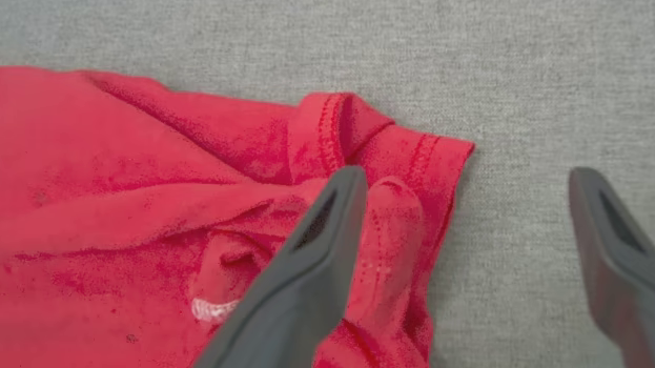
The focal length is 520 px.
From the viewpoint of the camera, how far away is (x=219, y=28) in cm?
22.6

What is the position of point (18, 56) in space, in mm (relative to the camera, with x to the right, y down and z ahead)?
(-133, -57, 259)

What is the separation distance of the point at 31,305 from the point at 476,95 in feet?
0.584

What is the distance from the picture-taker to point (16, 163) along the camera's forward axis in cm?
22.6

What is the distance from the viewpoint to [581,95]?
0.169m

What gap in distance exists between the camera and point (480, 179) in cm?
17.5

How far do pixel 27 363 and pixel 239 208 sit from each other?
4.02 inches

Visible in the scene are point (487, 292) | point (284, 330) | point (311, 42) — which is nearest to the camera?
point (284, 330)

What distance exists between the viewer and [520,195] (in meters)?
0.169

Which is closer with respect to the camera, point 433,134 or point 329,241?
point 329,241

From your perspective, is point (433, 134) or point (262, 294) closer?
point (262, 294)

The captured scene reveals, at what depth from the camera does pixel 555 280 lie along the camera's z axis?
161mm

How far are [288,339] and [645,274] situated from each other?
0.176ft

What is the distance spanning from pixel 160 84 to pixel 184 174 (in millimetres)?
46

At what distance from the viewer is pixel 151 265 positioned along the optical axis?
201 mm

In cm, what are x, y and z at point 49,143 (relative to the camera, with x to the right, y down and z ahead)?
(-10.0, -1.6, 21.9)

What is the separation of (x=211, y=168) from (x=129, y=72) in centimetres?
7.4

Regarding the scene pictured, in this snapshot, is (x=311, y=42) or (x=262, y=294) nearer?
(x=262, y=294)

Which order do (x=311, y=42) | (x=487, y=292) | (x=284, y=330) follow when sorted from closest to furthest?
(x=284, y=330), (x=487, y=292), (x=311, y=42)

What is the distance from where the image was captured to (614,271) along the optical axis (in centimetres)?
7.3

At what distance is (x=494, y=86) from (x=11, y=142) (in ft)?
0.608

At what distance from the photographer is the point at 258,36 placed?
0.219 m

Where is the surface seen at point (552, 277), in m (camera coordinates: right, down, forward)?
(0.074, 0.031, 0.161)
